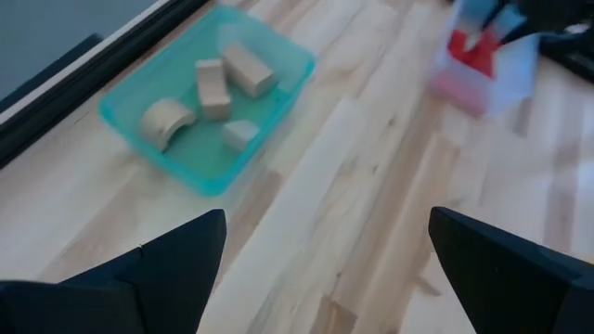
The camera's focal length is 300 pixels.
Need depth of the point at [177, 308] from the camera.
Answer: 7.4 centimeters
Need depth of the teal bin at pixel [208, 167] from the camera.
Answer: 32.2 centimeters
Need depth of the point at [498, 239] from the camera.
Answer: 7.7 centimeters
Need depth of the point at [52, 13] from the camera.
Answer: 132.3 centimeters
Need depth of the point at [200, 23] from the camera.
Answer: 31.3 centimeters
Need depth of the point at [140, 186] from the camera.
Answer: 29.9 centimeters
